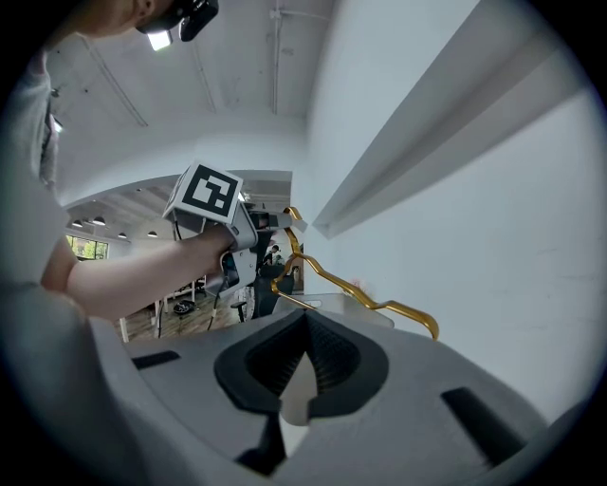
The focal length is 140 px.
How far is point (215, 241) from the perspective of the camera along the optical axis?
0.147 meters

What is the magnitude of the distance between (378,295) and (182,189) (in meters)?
0.703

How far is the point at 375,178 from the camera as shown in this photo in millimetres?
560

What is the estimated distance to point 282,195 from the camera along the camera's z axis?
11.437 feet

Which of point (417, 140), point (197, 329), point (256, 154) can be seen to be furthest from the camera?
point (197, 329)

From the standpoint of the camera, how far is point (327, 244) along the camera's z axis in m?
1.308

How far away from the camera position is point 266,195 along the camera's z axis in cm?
344.0

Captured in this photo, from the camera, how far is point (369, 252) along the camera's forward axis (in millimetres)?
657

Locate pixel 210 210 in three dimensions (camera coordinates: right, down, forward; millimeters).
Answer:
(-90, -28, 120)

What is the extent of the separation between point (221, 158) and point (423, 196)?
1.856 meters

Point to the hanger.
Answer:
(373, 303)

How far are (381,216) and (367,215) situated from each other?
0.110 meters

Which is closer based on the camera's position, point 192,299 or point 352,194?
point 352,194

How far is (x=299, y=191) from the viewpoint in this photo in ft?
4.551

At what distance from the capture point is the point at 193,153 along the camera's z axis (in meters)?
1.349

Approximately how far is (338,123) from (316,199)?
0.587 meters

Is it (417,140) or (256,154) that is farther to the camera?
(256,154)

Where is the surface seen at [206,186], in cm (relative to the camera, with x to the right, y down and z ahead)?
(-9.6, -5.2, 12.0)
